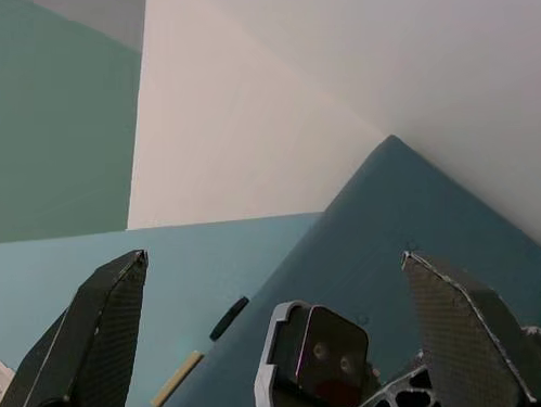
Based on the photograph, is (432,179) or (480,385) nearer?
(480,385)

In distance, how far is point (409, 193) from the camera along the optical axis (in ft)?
3.093

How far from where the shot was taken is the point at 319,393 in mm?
171

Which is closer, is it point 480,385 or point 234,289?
point 480,385

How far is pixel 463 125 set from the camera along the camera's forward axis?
2.800ft

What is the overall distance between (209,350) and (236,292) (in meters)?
0.134

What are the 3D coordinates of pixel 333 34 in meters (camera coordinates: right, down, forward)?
(0.125, -0.339, 0.880)

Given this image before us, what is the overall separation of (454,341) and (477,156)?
879 millimetres

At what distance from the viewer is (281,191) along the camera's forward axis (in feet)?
3.281

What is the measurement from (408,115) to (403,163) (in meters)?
0.105

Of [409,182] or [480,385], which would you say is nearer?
[480,385]

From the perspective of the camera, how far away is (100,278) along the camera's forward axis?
0.087 meters

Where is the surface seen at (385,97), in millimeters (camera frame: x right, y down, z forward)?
(235, -219, 911)

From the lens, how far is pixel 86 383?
6.9cm

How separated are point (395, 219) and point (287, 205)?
0.762ft

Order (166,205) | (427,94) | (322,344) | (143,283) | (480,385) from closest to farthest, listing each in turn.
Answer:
(480,385) → (143,283) → (322,344) → (427,94) → (166,205)

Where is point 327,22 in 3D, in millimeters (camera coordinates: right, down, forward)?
(112, -358, 867)

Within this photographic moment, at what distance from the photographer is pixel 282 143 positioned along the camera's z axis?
1019mm

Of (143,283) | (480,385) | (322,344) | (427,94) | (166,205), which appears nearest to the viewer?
(480,385)

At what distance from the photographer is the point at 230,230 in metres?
0.982

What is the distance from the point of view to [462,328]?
0.282 ft

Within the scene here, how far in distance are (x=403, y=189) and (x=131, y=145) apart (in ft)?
1.979

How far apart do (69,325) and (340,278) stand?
0.837 meters
